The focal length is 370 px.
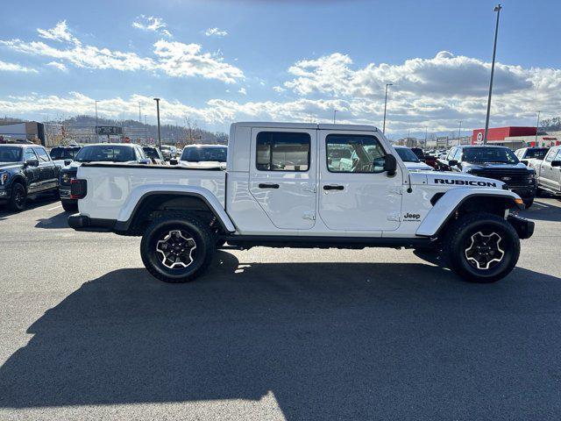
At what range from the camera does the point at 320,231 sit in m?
4.68

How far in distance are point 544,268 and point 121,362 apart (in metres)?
5.72

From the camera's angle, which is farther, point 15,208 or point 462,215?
point 15,208

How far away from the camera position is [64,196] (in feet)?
30.9

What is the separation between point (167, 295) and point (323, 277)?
2.00 meters

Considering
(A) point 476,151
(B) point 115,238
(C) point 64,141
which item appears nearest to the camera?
(B) point 115,238

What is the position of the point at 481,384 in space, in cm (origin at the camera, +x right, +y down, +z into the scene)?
(149, 129, 274)

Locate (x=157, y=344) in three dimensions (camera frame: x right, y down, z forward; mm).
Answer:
(-1084, 1177, 3270)

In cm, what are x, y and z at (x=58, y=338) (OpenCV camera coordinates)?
(-199, 115, 333)

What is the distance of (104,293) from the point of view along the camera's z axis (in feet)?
14.4

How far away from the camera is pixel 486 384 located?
108 inches

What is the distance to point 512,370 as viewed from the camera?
9.58ft

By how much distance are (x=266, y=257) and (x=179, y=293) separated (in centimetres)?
186

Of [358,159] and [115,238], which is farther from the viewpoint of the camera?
[115,238]

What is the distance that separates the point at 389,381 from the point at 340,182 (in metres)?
2.42

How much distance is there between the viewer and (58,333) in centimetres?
342

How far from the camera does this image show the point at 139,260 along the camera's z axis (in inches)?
226

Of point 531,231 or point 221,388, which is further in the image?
point 531,231

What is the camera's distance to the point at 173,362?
2992 mm

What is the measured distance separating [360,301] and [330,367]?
1.40 m

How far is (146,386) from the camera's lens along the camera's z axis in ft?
8.84

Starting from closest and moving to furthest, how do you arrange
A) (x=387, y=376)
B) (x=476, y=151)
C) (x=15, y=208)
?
(x=387, y=376), (x=15, y=208), (x=476, y=151)

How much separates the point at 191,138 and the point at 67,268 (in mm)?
63399
